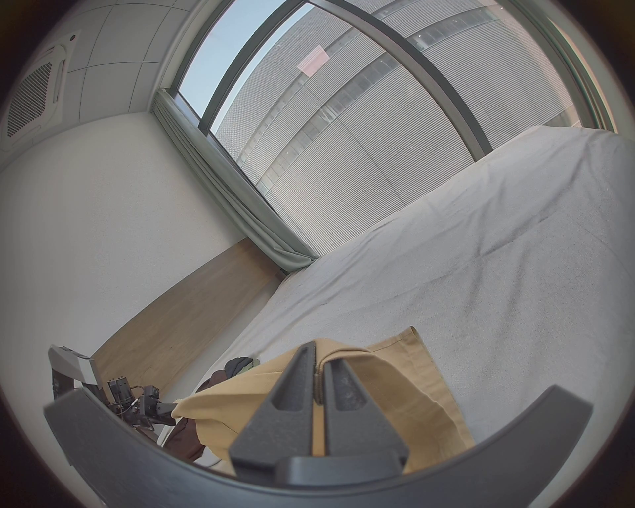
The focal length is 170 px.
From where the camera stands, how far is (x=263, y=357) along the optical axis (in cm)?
52.1

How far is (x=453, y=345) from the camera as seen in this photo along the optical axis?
0.597 feet

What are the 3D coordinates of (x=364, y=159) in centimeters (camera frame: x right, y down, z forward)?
(29.8, -58.1, 94.4)

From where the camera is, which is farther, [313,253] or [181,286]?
[313,253]

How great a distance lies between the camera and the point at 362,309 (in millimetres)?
410

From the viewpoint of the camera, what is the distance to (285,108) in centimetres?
95.1

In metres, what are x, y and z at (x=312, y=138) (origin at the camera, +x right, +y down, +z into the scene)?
(-0.025, -0.760, 0.995)

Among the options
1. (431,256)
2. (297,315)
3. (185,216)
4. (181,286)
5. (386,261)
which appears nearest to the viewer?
(431,256)

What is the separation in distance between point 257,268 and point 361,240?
0.822 m

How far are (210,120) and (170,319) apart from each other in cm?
163.5

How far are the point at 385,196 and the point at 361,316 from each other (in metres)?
0.858

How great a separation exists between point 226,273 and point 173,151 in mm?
1303

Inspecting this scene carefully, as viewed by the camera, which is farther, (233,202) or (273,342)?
(233,202)

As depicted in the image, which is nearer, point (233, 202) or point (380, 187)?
point (380, 187)

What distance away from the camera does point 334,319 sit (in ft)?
1.501

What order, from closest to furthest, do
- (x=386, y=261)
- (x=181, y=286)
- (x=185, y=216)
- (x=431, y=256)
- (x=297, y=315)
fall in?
(x=431, y=256) → (x=386, y=261) → (x=297, y=315) → (x=181, y=286) → (x=185, y=216)

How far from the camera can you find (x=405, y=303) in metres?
0.323

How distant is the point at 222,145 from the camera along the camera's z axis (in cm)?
124.6

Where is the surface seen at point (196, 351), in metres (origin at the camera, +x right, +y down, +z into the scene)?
(-0.658, 0.529, 0.746)

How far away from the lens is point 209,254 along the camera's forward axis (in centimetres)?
110.9

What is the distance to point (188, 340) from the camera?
0.744m

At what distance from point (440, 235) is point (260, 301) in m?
1.174

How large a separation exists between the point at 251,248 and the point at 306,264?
0.471m
